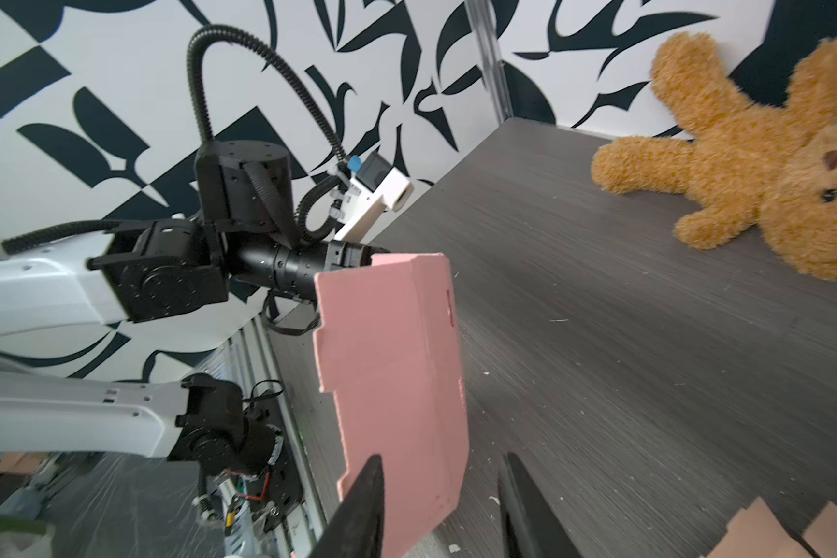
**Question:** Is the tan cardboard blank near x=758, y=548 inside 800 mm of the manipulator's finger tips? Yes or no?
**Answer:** yes

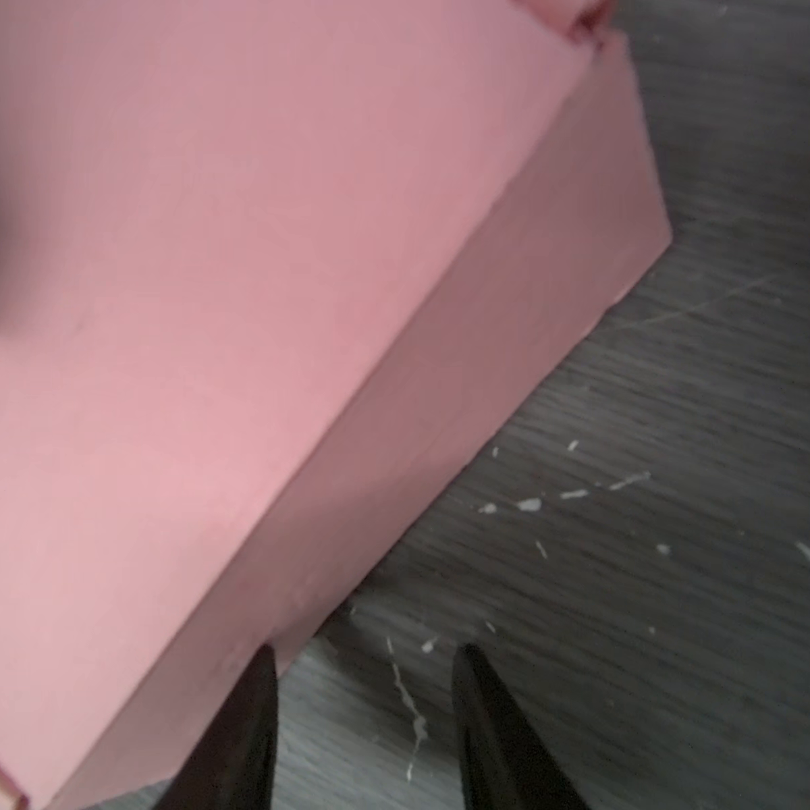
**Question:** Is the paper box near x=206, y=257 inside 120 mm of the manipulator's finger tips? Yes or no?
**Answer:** yes

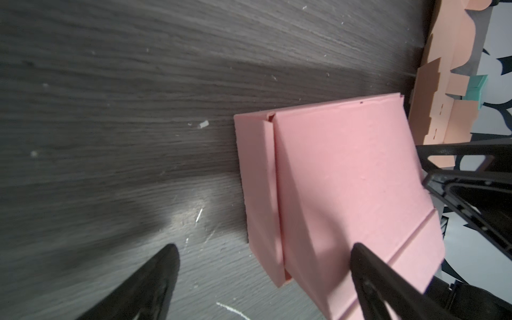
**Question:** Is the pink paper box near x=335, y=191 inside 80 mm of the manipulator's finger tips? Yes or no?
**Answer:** yes

